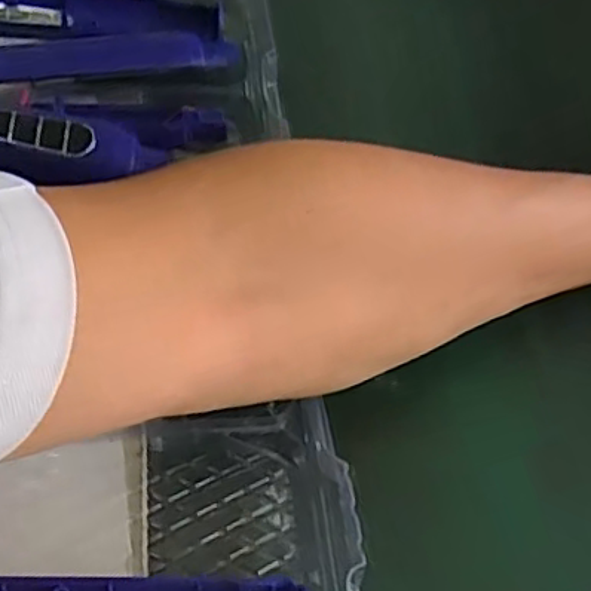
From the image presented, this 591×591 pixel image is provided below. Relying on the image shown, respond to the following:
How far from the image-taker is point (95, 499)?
37.6 cm

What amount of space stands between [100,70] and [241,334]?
0.803 feet

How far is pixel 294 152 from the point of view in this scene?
0.295 m

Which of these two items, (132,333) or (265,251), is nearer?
(132,333)

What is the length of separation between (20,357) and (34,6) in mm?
353

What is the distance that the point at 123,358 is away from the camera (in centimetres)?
24.2

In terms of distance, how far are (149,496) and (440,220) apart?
0.154m

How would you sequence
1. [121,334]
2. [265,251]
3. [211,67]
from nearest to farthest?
[121,334]
[265,251]
[211,67]

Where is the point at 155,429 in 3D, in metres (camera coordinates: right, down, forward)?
(-0.058, 0.055, 0.339)

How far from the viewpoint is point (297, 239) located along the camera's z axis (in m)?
0.280

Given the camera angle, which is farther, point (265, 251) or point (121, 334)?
point (265, 251)

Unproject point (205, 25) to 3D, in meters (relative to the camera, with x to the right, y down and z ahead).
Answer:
(-0.052, -0.153, 0.498)

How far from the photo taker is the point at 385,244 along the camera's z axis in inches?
12.06

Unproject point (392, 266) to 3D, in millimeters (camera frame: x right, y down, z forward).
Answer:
(35, -10, 310)

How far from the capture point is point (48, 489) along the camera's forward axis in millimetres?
368

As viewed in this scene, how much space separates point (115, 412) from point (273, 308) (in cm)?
6.3

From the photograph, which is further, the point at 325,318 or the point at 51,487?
the point at 51,487

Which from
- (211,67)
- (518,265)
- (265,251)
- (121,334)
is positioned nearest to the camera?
(121,334)

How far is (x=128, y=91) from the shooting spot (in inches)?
18.11

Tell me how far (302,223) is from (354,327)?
1.81 inches

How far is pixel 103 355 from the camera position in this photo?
0.237 meters

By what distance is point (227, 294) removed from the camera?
267mm
